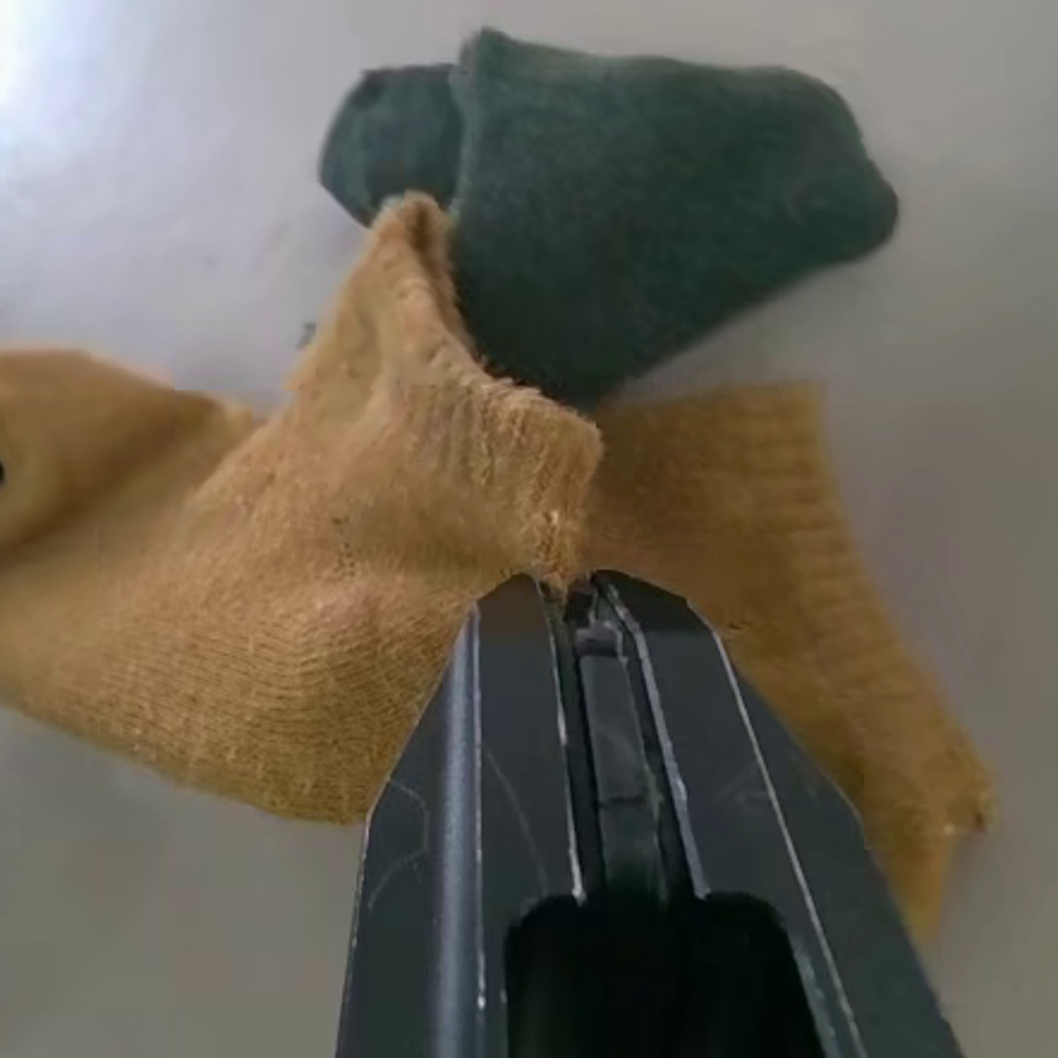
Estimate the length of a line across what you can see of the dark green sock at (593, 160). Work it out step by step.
Actual span ≈ 6.3 cm
Edge pixels: (530, 45), (693, 341)
Span in pixels = √((693 - 530)² + (341 - 45)²) = 338 px
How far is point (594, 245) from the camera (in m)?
0.159
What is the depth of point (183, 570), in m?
0.153
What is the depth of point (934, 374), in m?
0.158
